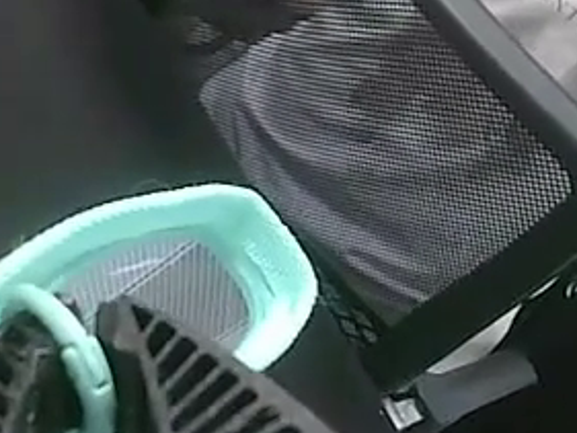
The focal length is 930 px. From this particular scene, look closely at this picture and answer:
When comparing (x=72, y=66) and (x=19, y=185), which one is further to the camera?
(x=72, y=66)

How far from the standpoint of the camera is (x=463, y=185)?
2.122 feet

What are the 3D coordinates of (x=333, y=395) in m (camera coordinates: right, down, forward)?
(0.025, 0.101, 0.536)

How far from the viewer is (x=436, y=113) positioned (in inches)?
25.47

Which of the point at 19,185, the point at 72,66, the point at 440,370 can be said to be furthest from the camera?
the point at 440,370

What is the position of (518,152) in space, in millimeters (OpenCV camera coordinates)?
(139, -39, 594)

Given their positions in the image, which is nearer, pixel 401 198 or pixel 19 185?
pixel 19 185

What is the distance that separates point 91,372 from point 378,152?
1.899 ft

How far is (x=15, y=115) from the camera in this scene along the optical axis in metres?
0.501

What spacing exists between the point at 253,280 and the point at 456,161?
477 mm

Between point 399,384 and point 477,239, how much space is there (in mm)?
161

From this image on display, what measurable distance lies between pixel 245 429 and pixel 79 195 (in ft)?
1.340

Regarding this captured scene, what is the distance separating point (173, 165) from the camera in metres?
0.567

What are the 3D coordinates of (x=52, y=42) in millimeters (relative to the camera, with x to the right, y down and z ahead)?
(-146, -108, 563)

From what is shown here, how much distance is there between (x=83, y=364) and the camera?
126mm

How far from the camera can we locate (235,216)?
0.608ft

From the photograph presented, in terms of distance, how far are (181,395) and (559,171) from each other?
0.509 m

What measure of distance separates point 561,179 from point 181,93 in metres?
0.245

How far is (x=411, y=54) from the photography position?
2.126ft

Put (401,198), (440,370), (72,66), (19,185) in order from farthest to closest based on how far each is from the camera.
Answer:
1. (440,370)
2. (401,198)
3. (72,66)
4. (19,185)

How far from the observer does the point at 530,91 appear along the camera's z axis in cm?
52.9

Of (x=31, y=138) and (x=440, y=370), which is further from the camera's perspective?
(x=440, y=370)

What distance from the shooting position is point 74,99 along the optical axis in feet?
1.785
